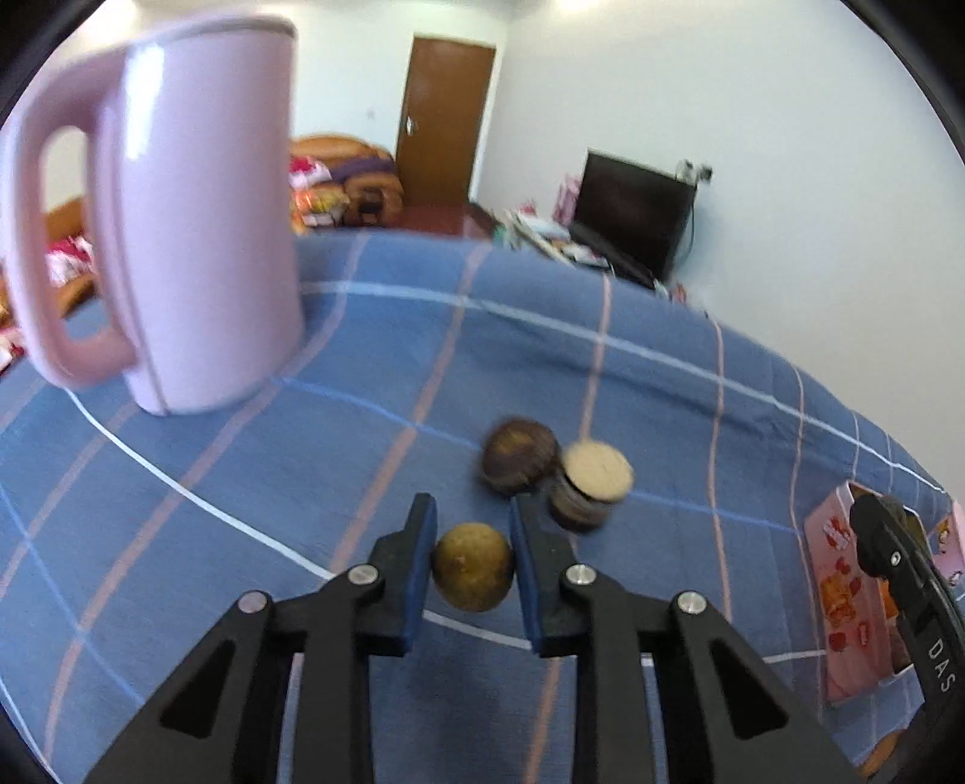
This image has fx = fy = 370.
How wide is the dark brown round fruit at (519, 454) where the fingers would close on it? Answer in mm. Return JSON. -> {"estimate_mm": 40}
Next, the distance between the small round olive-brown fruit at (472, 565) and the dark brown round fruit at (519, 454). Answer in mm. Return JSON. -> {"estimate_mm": 72}
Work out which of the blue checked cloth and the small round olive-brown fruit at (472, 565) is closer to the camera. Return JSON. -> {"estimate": "small round olive-brown fruit"}
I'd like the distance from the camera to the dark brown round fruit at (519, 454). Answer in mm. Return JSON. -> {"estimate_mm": 160}
